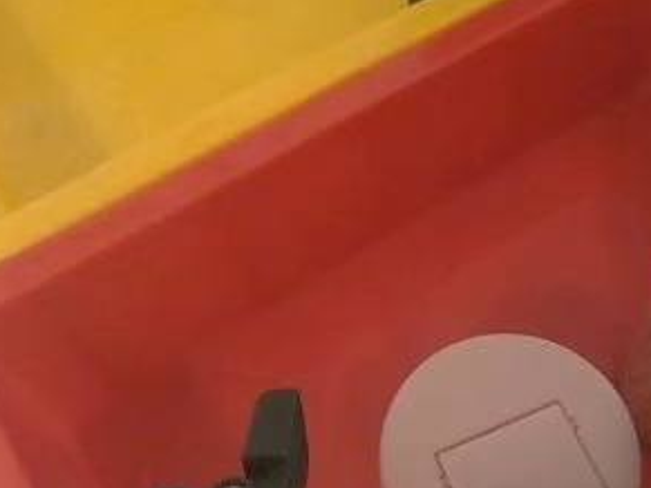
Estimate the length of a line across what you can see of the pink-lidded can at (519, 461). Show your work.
True size ≈ 4.8 cm
Endpoints: (381, 465), (640, 459)
Apparent size = √((640 - 381)² + (465 - 459)²) = 259 px
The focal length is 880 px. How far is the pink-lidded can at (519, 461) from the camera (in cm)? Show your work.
Depth = focal length · true size / apparent size = 880 · 4.8 / 259 = 16.3 cm
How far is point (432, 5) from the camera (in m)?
0.24
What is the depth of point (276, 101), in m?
0.22
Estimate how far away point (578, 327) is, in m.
0.26
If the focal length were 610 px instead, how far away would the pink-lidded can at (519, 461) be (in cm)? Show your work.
Depth = focal length · true size / apparent size = 610 · 4.8 / 259 = 11.3 cm
